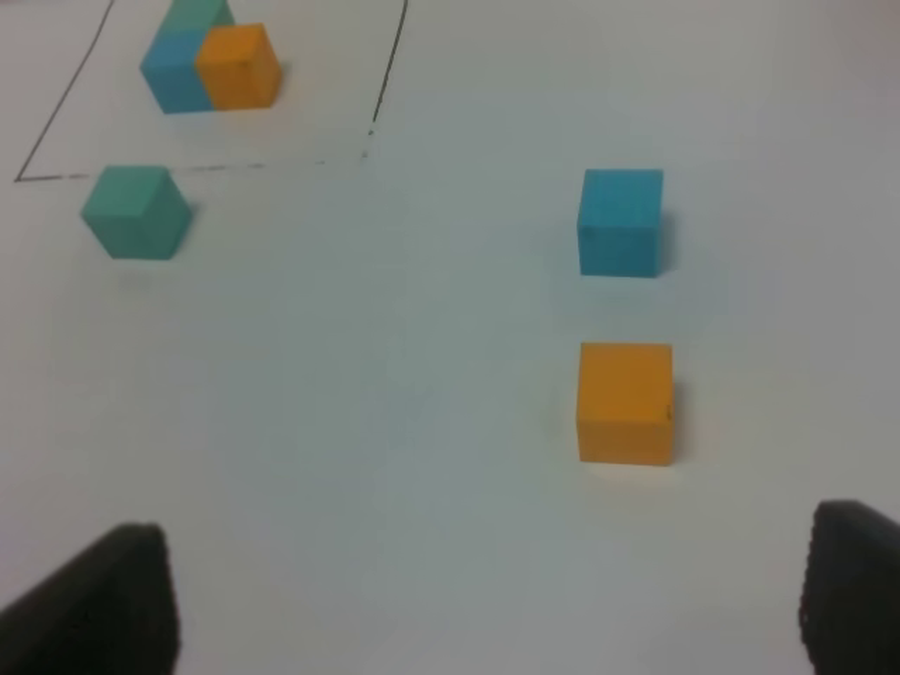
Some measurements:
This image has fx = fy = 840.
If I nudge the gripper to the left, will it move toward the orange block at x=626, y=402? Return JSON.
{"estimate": false}

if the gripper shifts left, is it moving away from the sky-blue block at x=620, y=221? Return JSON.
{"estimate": true}

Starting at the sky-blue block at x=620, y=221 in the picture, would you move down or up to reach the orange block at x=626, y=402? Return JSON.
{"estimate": "down"}

